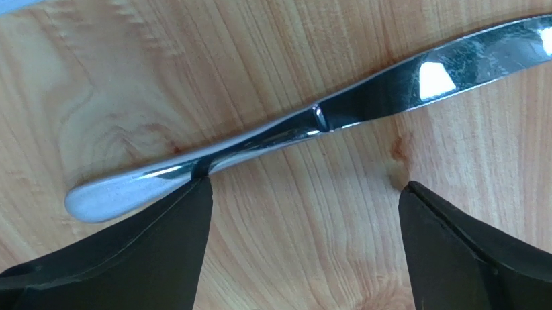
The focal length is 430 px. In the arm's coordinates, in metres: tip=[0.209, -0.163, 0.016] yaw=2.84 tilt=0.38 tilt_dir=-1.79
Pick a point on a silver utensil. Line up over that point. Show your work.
Silver utensil: pixel (518, 44)
Where the gripper would land: (304, 185)
Offset right in the picture ≈ 0.064 m
Offset up in the picture ≈ 0.051 m
Picture right, in the arm's axes = (cos(yaw), sin(yaw)) = (cos(2.84), sin(2.84)) = (-0.955, 0.297)
Picture up, in the arm's axes = (-sin(yaw), cos(yaw)) = (-0.297, -0.955)
Move = offset right · picture right + offset up · picture up = 0.064 · (-0.955, 0.297) + 0.051 · (-0.297, -0.955) = (-0.076, -0.030) m
Goal = tip + move = (0.209, -0.163) + (-0.076, -0.030) = (0.133, -0.193) m
Distance to move = √((-0.076)² + (-0.030)²) = 0.082 m
Lined up before the move (within 0.02 m)? 0.082 ≥ 0.02, so no
